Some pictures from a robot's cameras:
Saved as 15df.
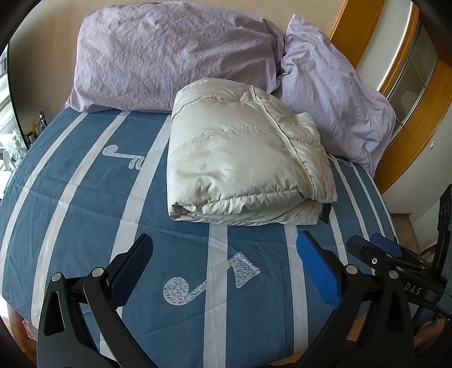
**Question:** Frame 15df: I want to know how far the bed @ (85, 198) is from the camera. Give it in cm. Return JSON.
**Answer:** {"result_cm": 21.2}

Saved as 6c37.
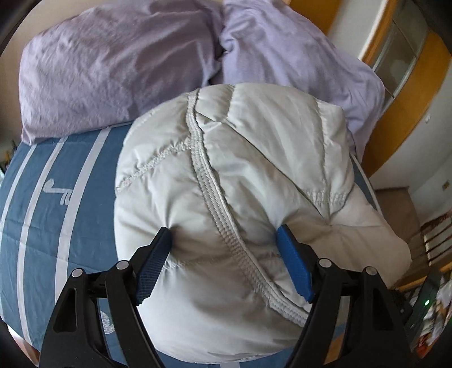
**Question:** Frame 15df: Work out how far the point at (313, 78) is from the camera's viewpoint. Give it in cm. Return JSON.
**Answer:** {"result_cm": 38.2}

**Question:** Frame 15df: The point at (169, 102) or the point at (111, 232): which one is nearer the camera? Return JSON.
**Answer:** {"result": "point at (111, 232)"}

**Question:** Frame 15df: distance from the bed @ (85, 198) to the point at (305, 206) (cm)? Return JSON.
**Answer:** {"result_cm": 35.7}

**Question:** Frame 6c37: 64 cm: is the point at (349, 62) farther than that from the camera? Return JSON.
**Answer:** {"result": false}

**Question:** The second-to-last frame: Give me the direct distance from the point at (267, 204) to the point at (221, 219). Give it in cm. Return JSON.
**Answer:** {"result_cm": 6.2}

